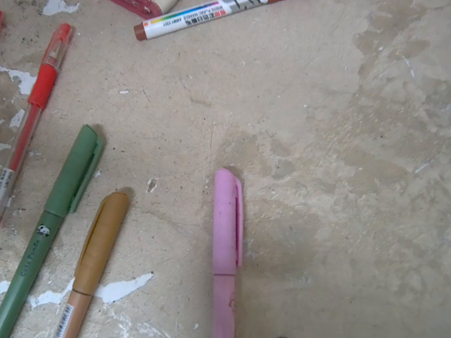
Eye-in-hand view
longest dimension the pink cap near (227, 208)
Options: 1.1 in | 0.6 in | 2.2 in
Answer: 2.2 in
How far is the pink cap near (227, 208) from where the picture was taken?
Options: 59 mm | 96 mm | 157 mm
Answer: 157 mm
